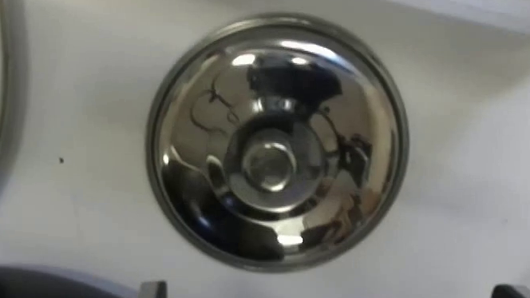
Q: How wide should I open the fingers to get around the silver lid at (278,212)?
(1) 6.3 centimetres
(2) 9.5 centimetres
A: (2)
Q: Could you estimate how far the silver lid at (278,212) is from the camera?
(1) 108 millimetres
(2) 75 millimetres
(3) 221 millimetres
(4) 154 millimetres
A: (3)
